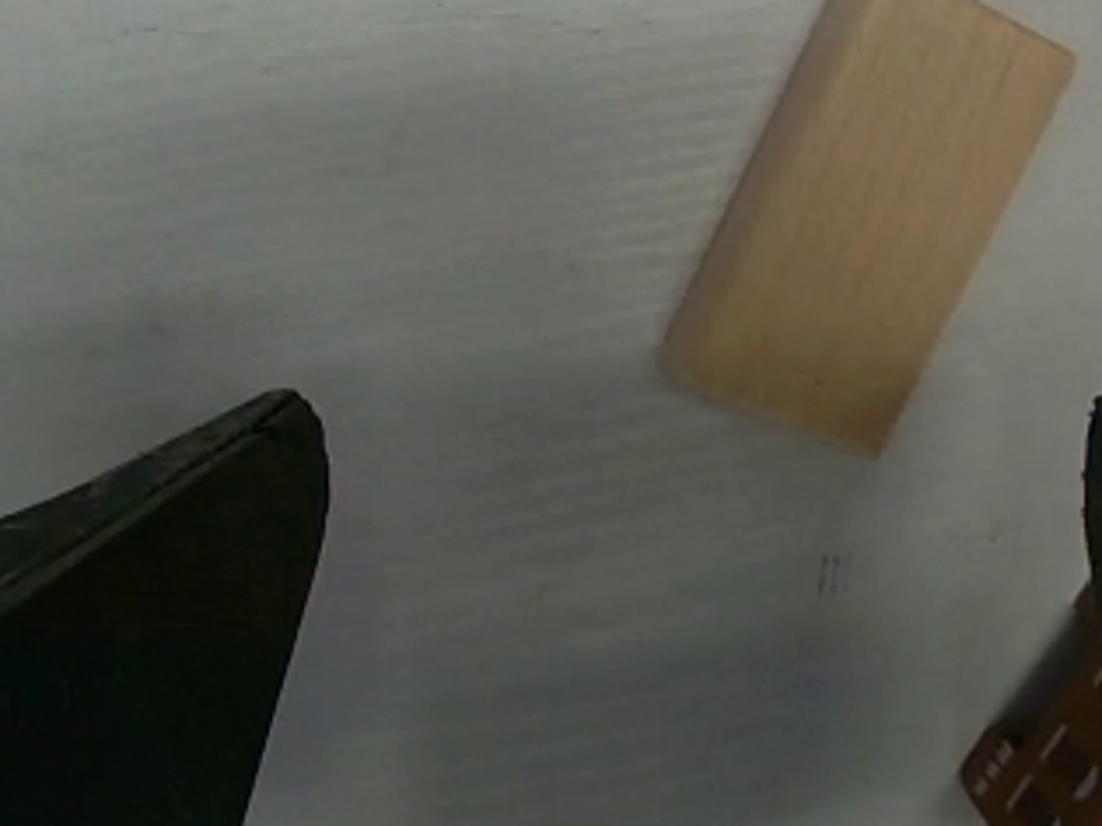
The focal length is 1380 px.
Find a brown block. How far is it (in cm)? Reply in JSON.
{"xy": [918, 103], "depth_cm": 17.2}
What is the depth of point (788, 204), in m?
0.171
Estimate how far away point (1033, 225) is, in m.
0.195
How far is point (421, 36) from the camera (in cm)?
17.0
